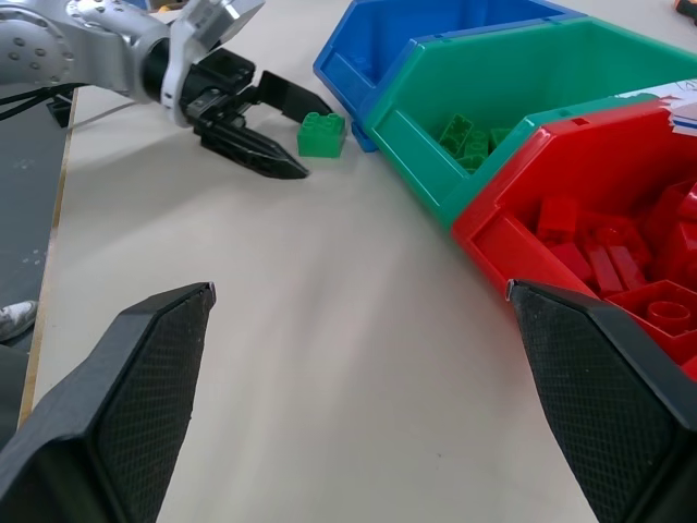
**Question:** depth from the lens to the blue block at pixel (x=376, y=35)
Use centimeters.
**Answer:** Roughly 37.7 centimeters.

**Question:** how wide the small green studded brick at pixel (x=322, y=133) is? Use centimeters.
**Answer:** Roughly 3.5 centimeters.

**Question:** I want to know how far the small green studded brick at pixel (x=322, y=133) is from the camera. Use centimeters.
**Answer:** Roughly 32.6 centimeters.

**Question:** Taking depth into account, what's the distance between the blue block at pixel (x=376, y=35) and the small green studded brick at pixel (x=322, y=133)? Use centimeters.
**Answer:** Roughly 12.3 centimeters.

